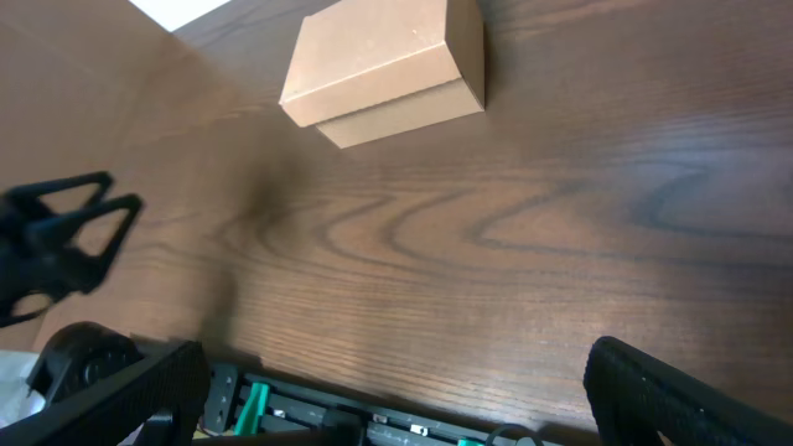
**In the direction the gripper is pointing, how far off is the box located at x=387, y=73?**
33cm along the approach axis.

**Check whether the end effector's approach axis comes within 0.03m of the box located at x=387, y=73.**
no

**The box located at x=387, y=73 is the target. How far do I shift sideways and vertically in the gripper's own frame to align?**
Move the gripper 1cm to the left and 4cm up.

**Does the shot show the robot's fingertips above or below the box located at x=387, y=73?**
The robot's fingertips appear below the box located at x=387, y=73 in the shot.

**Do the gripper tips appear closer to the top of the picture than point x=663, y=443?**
Yes.

